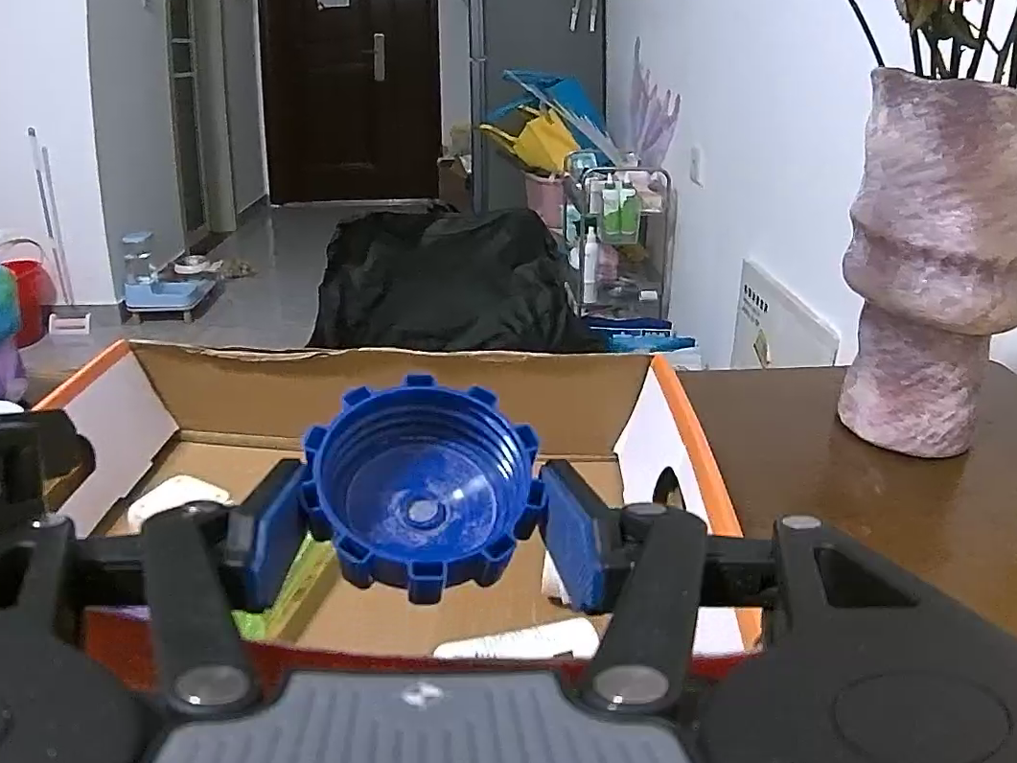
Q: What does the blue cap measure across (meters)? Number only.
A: 0.045
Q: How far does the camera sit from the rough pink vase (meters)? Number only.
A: 0.335
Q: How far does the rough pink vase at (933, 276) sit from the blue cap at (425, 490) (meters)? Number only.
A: 0.352
